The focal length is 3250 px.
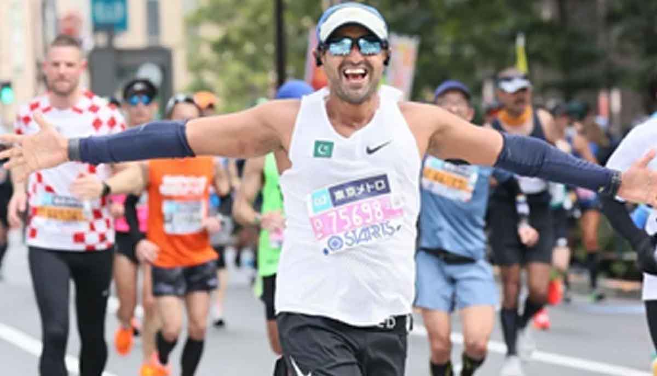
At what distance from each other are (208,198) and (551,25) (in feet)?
129

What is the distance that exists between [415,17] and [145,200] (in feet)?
117

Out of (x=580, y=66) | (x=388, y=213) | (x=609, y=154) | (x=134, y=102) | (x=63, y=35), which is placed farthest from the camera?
(x=580, y=66)

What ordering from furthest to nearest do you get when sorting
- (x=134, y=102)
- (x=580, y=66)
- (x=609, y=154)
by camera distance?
(x=580, y=66), (x=609, y=154), (x=134, y=102)

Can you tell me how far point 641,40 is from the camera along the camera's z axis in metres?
57.0

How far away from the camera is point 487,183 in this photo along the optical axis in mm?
19781

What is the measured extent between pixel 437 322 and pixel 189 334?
176cm

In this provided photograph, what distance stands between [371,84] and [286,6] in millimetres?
60948

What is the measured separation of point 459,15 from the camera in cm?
6150

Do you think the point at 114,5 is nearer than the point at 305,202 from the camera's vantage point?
No

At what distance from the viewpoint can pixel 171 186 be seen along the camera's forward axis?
20.4 meters

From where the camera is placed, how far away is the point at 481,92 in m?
60.9

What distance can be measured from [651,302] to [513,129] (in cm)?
839

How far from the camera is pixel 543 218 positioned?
24.0 meters

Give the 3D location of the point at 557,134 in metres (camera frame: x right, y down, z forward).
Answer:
(1.70, -0.40, 24.12)

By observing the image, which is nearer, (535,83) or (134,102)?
(134,102)

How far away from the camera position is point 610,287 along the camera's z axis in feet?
121

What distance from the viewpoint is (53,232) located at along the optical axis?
1709 centimetres

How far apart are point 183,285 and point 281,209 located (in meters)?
1.42

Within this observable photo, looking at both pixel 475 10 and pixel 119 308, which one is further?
pixel 475 10

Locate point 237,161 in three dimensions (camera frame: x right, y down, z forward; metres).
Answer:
(-1.03, -0.29, 36.59)

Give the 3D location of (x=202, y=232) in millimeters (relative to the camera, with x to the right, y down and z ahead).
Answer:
(-795, 282, 20562)

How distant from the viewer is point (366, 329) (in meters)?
11.9
